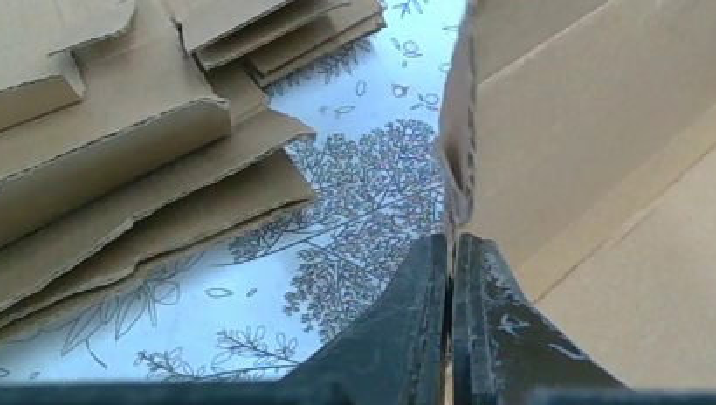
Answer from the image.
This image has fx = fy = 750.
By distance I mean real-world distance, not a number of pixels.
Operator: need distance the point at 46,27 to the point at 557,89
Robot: 22.7cm
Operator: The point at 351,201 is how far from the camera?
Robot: 29.0cm
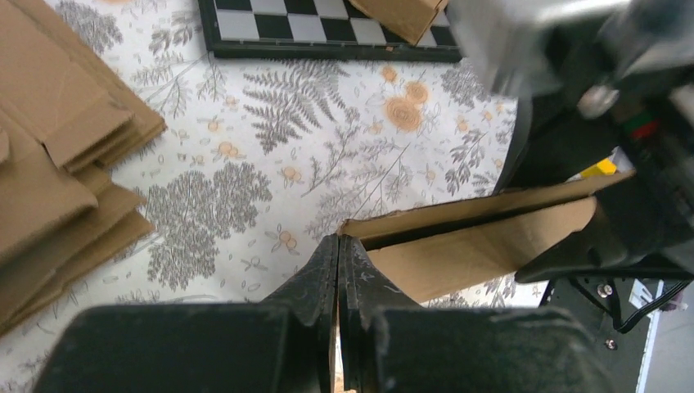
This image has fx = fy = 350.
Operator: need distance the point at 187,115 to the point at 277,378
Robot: 32.3cm
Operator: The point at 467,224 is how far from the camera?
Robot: 18.5cm
